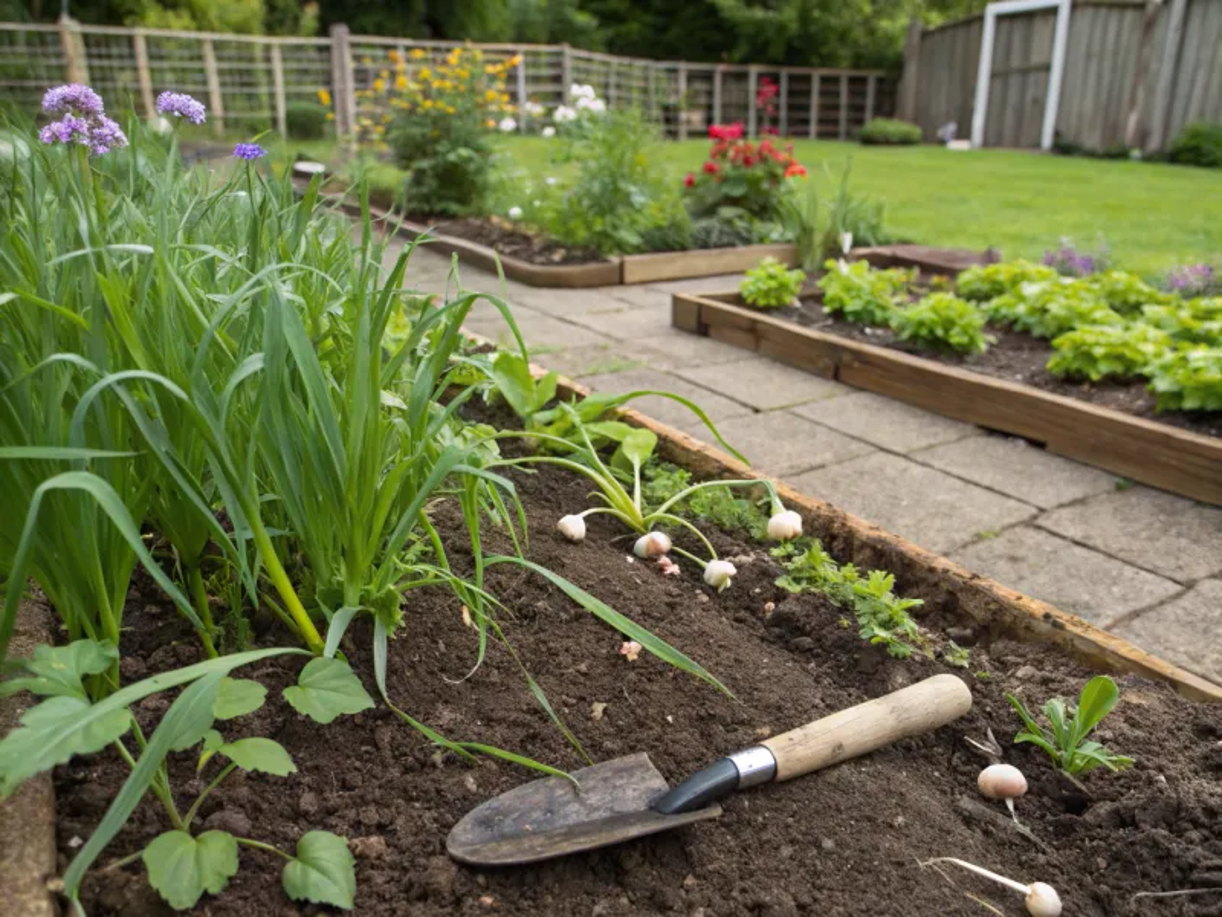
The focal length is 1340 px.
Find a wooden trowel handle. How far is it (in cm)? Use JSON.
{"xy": [869, 726], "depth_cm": 79.4}
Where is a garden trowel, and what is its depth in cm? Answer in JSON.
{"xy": [694, 798], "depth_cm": 73.5}
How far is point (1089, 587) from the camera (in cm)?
111.5
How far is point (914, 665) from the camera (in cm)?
88.0
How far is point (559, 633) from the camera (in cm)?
87.6
